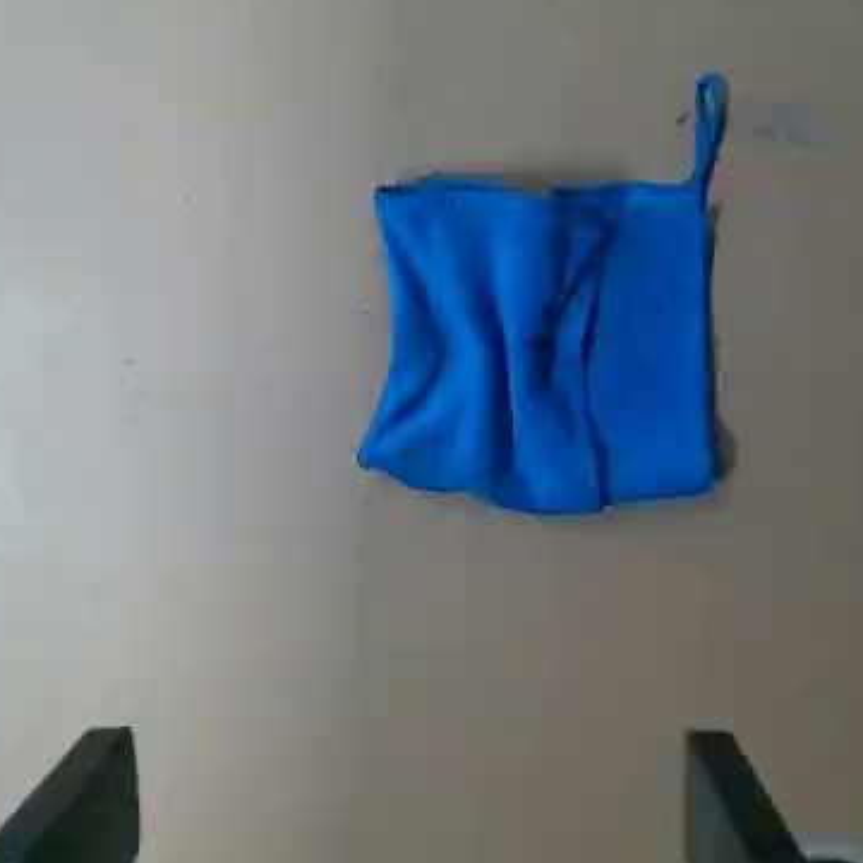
How big a vertical shift, in the tool frame, aims the gripper at the dishcloth (cm)? -> 5.5 up
how much do we shift the wrist sideways to center the fingers on the dishcloth
[cm] -> 4.0 to the right
How far does the hand have to reach forward to get level with the dishcloth (cm)? Leave out the unit. -> 26.3
